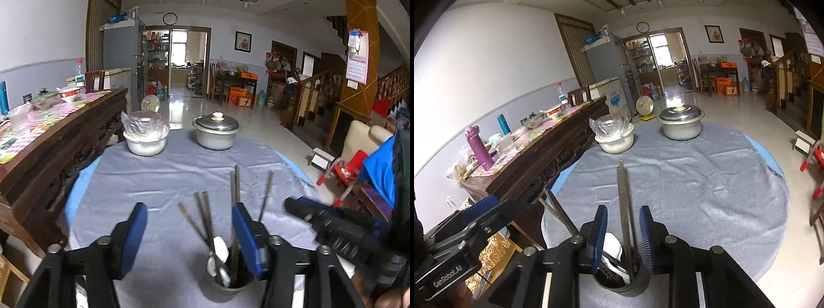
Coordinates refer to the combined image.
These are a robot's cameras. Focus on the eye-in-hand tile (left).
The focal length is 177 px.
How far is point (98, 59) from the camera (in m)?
2.360
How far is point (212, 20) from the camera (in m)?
3.595
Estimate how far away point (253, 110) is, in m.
3.937
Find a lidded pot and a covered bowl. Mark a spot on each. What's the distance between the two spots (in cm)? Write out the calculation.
Lidded pot: at (216, 132), depth ≈ 70.0 cm
Covered bowl: at (145, 139), depth ≈ 62.9 cm
Difference across the image ≈ 27.0 cm
Depth difference = 70.0 - 62.9 = 7.1 cm
Total distance = sqrt(difference across the image^2 + depth difference^2) = sqrt(27.0^2 + 7.1^2) = 27.9 cm
